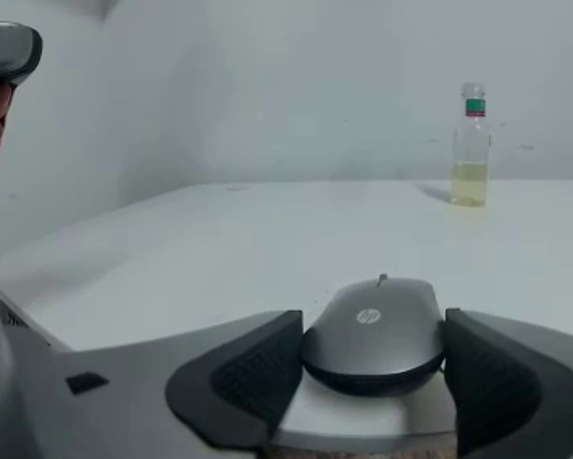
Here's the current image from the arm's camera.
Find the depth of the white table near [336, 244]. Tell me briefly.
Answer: Roughly 0.258 m from the viewpoint.
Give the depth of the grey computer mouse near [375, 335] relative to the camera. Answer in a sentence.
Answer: I'd say 0.084 m.
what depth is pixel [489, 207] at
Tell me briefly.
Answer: 0.289 m or so.
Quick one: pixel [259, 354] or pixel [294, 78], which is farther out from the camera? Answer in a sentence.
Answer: That would be pixel [294, 78].
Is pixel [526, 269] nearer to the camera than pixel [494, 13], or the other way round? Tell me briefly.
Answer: Closer: pixel [526, 269]
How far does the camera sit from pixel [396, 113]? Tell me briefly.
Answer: About 0.628 m from the camera.
